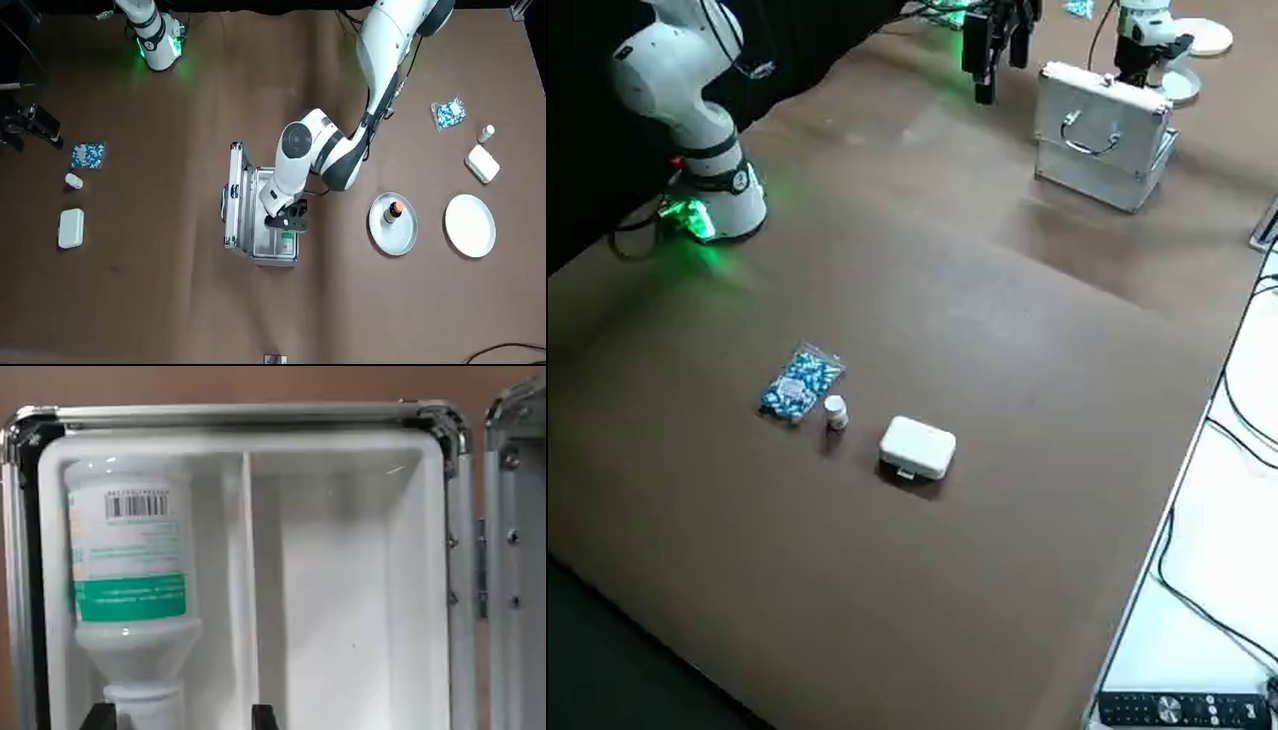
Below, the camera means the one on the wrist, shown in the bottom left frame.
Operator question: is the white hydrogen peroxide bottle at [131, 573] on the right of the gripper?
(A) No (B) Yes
(A)
